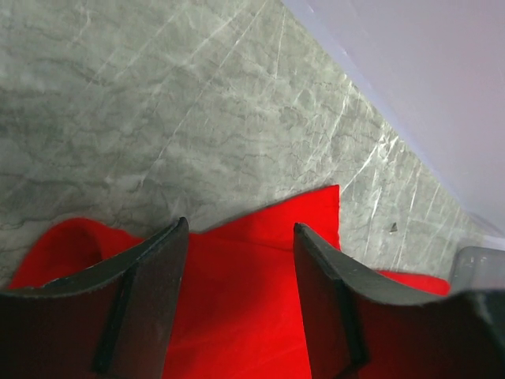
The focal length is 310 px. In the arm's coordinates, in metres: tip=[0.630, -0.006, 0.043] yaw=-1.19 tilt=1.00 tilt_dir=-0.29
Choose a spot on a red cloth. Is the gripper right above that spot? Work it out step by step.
Red cloth: pixel (239, 328)
Spot straight below the gripper: (209, 219)
Offset right in the image ≈ 0.012 m
Offset up in the image ≈ -0.065 m
Image right, in the arm's axes = (cos(yaw), sin(yaw)) = (cos(-1.19), sin(-1.19)) = (0.372, -0.928)
Image up, in the arm's axes = (-sin(yaw), cos(yaw)) = (0.928, 0.372)
Move = offset right · image right + offset up · image up = 0.012 · (0.372, -0.928) + (-0.065) · (0.928, 0.372) = (-0.056, -0.035) m
Target = tip + move = (0.630, -0.006) + (-0.056, -0.035) = (0.574, -0.041) m
Length of the move = √((-0.056)² + (-0.035)²) = 0.066 m
Lined up (within 0.02 m)? 0.066 ≥ 0.02, so no
